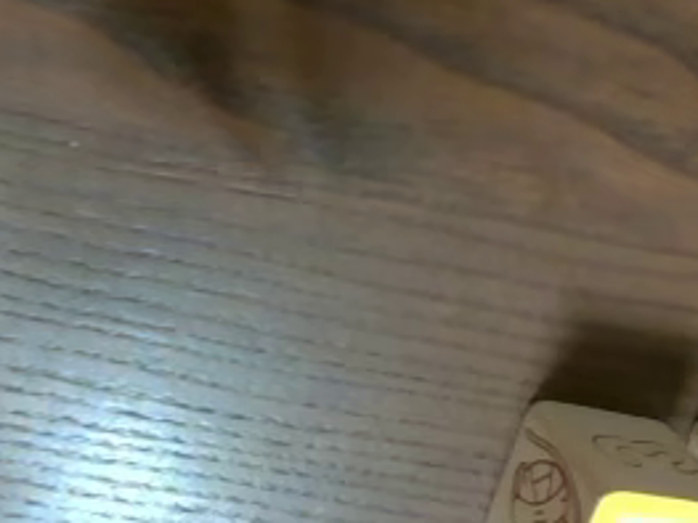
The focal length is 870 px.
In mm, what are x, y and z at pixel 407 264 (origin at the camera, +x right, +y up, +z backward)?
(10, -1, -150)

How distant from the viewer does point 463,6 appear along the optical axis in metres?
0.14

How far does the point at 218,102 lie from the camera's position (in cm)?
13.5

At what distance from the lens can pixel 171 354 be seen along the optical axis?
0.15 m

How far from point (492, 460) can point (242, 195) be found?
7.1 cm

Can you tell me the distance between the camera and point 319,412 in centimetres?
15.6

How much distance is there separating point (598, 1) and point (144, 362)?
95mm

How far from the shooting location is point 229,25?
0.433 feet

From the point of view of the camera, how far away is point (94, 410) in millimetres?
147

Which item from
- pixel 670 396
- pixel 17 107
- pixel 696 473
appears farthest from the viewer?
pixel 670 396

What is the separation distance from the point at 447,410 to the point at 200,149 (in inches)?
2.60

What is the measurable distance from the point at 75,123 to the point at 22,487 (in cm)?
6.7

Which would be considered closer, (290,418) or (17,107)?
(17,107)

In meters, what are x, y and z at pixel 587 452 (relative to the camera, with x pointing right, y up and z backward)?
(0.039, -0.032, -0.147)

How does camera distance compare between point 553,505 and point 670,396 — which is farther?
point 670,396

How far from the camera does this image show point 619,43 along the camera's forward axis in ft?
0.48

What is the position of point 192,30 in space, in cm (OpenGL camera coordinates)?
(-2.4, 3.5, -13.1)

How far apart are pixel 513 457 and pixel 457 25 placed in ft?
0.26

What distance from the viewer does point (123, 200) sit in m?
0.14

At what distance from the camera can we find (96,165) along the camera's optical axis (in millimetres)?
134

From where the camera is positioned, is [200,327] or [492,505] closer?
[200,327]

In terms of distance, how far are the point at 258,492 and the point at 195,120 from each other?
0.229 ft

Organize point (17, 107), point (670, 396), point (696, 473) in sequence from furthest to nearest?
1. point (670, 396)
2. point (696, 473)
3. point (17, 107)
